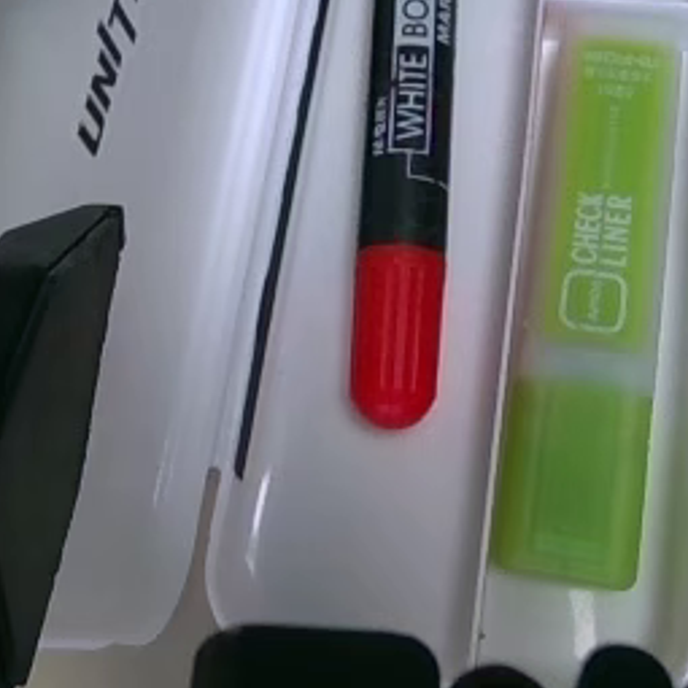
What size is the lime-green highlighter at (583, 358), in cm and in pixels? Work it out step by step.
Physical size: about 10.7 cm
Opposite edges: (561, 581), (616, 36)
Size in pixels = sqrt((616 - 561)^2 + (581 - 36)^2) = 548 px
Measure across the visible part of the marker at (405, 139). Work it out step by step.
Physical size: about 1.6 cm
Opposite edges: (367, 138), (448, 142)
Size in pixels = sqrt((448 - 367)^2 + (142 - 138)^2) = 81 px
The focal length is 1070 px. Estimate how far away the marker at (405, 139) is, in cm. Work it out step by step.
Depth = focal length * physical size / size in pixels = 1070 * 1.6 / 81 = 21.1 cm
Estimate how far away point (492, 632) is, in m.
0.190
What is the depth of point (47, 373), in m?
0.095
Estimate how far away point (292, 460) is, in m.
0.203
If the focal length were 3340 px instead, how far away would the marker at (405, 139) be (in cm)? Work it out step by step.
Depth = focal length * physical size / size in pixels = 3340 * 1.6 / 81 = 66.0 cm
